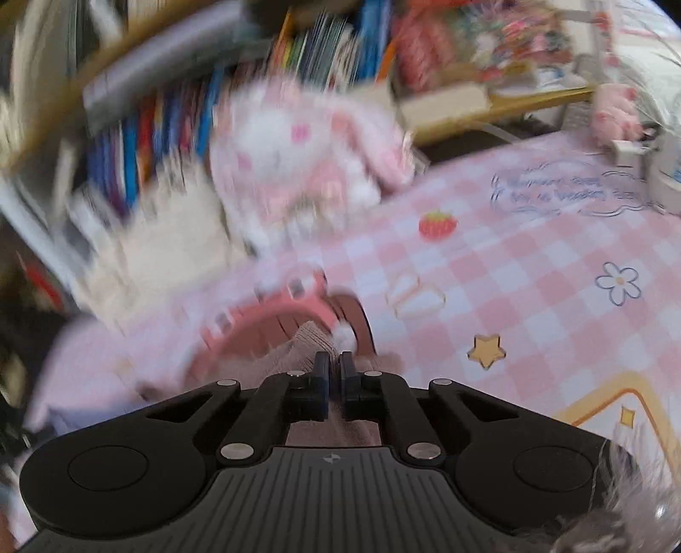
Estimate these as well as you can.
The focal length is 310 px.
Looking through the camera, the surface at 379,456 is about 5.5 cm away.
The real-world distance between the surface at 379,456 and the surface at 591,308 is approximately 20.6 cm.
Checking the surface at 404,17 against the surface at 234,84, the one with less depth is the surface at 404,17.
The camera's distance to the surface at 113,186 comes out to 41.6 cm.
